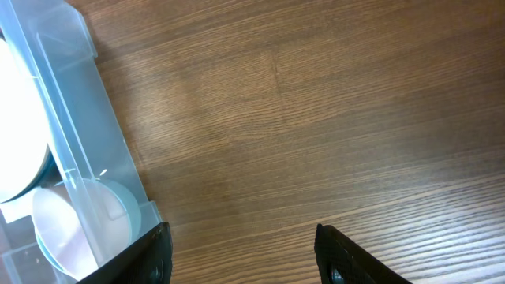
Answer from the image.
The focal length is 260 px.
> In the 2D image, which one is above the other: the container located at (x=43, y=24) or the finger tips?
the container located at (x=43, y=24)
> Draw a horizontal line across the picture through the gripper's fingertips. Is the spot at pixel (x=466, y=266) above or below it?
below
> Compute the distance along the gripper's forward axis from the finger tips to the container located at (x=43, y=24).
about 7.7 inches
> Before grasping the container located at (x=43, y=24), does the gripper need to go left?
yes
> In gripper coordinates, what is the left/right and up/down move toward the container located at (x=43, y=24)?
left: 7.9 inches, then up: 2.8 inches
